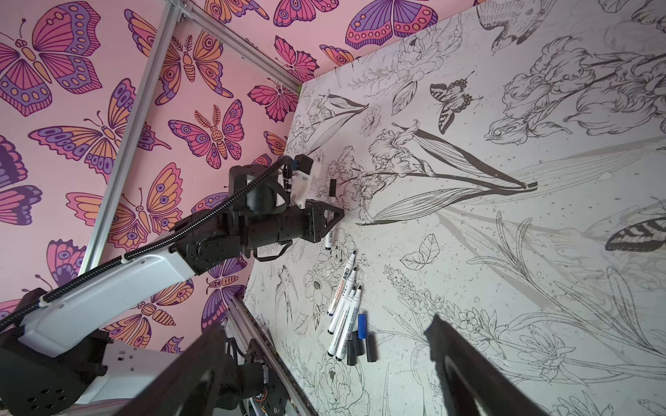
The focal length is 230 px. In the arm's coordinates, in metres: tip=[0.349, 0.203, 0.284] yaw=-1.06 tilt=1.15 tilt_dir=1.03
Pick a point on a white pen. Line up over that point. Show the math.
White pen: pixel (352, 256)
Where the gripper would land: (506, 325)
Error right in the picture ≈ -0.212 m
Error up in the picture ≈ 0.109 m
Picture right, in the arm's axes = (cos(yaw), sin(yaw)) = (cos(-1.06), sin(-1.06)) = (0.489, -0.872)
Picture up, in the arm's axes = (-sin(yaw), cos(yaw)) = (0.872, 0.489)
Move = error right × picture right + error up × picture up = -0.212 × (0.489, -0.872) + 0.109 × (0.872, 0.489) = (-0.009, 0.238) m
New position = tip + move = (0.349, 0.203) + (-0.009, 0.238) = (0.340, 0.441) m
Length of the move = √((-0.009)² + 0.238²) = 0.238 m
Lined up before the move (within 0.02 m)? 0.238 ≥ 0.02, so no
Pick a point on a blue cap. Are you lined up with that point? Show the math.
Blue cap: pixel (361, 315)
Where the gripper would land: (506, 325)
Error right in the picture ≈ -0.202 m
Error up in the picture ≈ 0.014 m
Picture right, in the arm's axes = (cos(yaw), sin(yaw)) = (cos(-1.06), sin(-1.06)) = (0.489, -0.872)
Picture up, in the arm's axes = (-sin(yaw), cos(yaw)) = (0.872, 0.489)
Move = error right × picture right + error up × picture up = -0.202 × (0.489, -0.872) + 0.014 × (0.872, 0.489) = (-0.087, 0.183) m
New position = tip + move = (0.349, 0.203) + (-0.087, 0.183) = (0.262, 0.386) m
Length of the move = √((-0.087)² + 0.183²) = 0.203 m
Lined up (within 0.02 m)? 0.203 ≥ 0.02, so no
